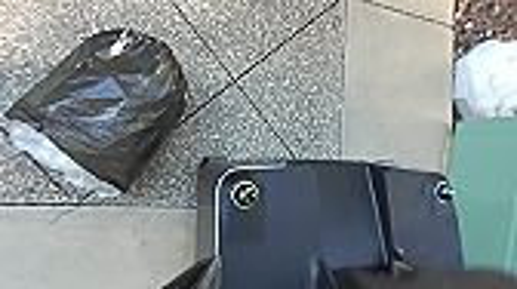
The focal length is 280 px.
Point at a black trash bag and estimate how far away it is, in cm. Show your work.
Pixel: (106, 106)
Edge pixels: (65, 152), (152, 41)
Apparent size = √((152 − 65)² + (152 − 41)²) = 141 px
Actual size ≈ 30.0 cm
Distance = focal length × actual size / apparent size = 280 × 30.0 / 141 = 59.6 cm
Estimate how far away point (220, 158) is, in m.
0.846
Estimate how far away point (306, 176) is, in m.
0.641
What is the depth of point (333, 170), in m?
0.725
